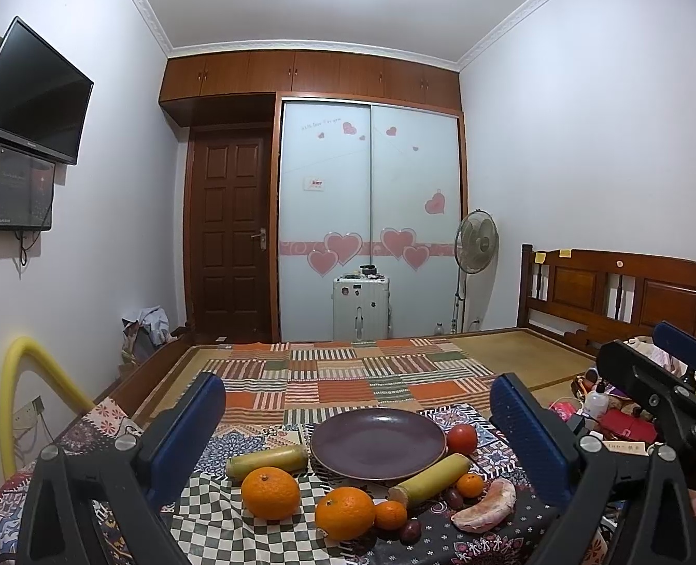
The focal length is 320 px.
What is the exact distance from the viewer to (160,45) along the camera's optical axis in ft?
5.406

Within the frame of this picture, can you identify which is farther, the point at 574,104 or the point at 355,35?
the point at 355,35

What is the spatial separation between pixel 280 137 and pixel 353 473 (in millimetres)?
2313

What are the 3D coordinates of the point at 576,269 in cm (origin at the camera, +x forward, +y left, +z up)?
(131.3, -115.1, 7.0)

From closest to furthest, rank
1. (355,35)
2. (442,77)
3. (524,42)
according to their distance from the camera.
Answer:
(524,42) < (355,35) < (442,77)

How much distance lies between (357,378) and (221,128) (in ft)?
8.852

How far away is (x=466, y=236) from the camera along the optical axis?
1.924 meters

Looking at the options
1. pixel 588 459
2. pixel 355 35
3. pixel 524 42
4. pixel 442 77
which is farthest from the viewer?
pixel 442 77

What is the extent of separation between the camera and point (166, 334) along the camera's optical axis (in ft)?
6.010

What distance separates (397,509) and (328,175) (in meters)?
2.277

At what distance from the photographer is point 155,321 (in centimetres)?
175.3

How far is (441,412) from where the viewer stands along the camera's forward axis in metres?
0.531

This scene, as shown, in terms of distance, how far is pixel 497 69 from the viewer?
5.780 feet

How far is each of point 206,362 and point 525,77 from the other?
2.413m

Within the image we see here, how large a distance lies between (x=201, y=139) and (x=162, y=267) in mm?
1284

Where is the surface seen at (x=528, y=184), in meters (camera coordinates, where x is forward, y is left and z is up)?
(1.683, -1.113, 0.611)

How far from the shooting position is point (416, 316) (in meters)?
2.481

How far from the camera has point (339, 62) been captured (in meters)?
2.137

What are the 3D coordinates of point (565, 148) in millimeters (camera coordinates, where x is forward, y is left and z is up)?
(1316, -1167, 731)

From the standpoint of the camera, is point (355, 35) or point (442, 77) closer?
point (355, 35)

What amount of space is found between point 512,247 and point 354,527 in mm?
2041

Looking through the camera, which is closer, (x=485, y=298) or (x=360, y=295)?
(x=360, y=295)

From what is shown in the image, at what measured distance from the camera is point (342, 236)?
2.351 m
